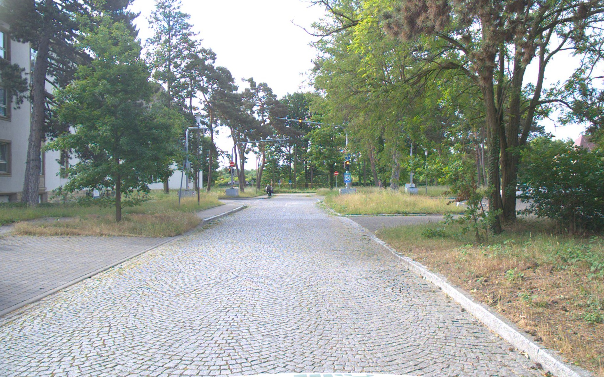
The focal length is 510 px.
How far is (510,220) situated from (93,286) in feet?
35.2

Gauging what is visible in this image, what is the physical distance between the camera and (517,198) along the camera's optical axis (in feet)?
46.4

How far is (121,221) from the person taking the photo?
61.1 ft

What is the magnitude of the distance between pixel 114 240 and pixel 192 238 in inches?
87.8

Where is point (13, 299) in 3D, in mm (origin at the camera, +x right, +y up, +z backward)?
(-4335, -1603, -7488)

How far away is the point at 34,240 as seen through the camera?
48.8 feet

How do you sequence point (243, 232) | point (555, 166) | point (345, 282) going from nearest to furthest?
1. point (345, 282)
2. point (555, 166)
3. point (243, 232)

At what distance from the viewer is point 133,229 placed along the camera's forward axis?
1676 centimetres

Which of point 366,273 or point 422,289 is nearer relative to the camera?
point 422,289

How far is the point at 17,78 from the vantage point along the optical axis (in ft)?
73.7

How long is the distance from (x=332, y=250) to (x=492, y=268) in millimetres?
4780

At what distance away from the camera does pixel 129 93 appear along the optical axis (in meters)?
18.5

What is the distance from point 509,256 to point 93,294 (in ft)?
21.2

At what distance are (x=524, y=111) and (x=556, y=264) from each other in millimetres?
7908

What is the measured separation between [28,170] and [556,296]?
29629mm

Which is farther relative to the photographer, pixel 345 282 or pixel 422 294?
pixel 345 282

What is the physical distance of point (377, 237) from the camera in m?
14.7

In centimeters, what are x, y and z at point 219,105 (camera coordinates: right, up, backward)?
(-1076, 941, -6239)

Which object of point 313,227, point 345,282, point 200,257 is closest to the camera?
point 345,282

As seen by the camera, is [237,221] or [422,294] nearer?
[422,294]

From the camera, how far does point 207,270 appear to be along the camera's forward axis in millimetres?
9276

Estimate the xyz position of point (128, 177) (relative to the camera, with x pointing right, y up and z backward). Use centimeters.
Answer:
(-685, 31, -1953)

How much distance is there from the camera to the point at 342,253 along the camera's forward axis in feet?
37.7
